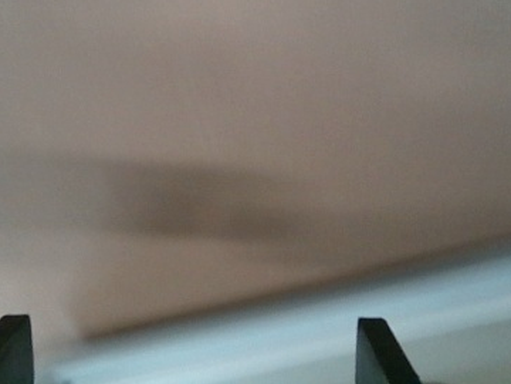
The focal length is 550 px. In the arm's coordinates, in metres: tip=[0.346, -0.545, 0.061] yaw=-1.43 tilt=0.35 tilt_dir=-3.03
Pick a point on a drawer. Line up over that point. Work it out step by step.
Drawer: pixel (338, 342)
Going straight down, the gripper lands at: (204, 221)
Gap right in the picture ≈ 0.055 m
Gap up in the picture ≈ -0.048 m
Picture right, in the arm's axes = (cos(yaw), sin(yaw)) = (cos(-1.43), sin(-1.43)) = (0.140, -0.990)
Picture up, in the arm's axes = (-sin(yaw), cos(yaw)) = (0.990, 0.140)
Move = gap right · picture right + gap up · picture up = 0.055 · (0.140, -0.990) + (-0.048) · (0.990, 0.140) = (-0.040, -0.061) m
New position = tip + move = (0.346, -0.545) + (-0.040, -0.061) = (0.306, -0.606) m
Distance to move = √((-0.040)² + (-0.061)²) = 0.073 m
Lined up before moving (within 0.02 m)? 0.073 ≥ 0.02, so no
